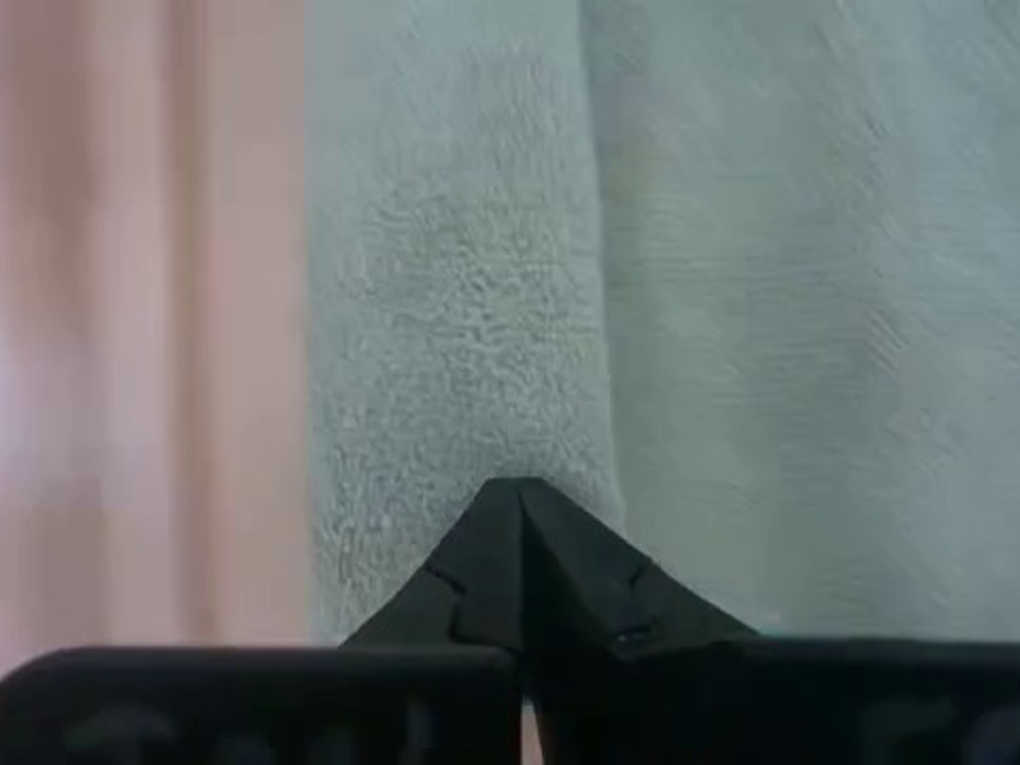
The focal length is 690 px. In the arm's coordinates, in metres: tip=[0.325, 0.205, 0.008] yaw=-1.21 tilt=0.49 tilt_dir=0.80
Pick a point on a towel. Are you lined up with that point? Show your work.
Towel: at (717, 226)
Going straight down, the gripper lands at: (520, 494)
Gap right in the picture ≈ 0.035 m
Gap up in the picture ≈ 0.047 m
Picture right, in the arm's axes = (cos(yaw), sin(yaw)) = (cos(-1.21), sin(-1.21)) = (0.353, -0.936)
Picture up, in the arm's axes = (-sin(yaw), cos(yaw)) = (0.936, 0.353)
Move = gap right · picture right + gap up · picture up = 0.035 · (0.353, -0.936) + 0.047 · (0.936, 0.353) = (0.056, -0.016) m
New position = tip + move = (0.325, 0.205) + (0.056, -0.016) = (0.381, 0.189) m
Distance to move = √(0.056² + (-0.016)²) = 0.058 m
Lined up (within 0.02 m)? 0.058 ≥ 0.02, so no
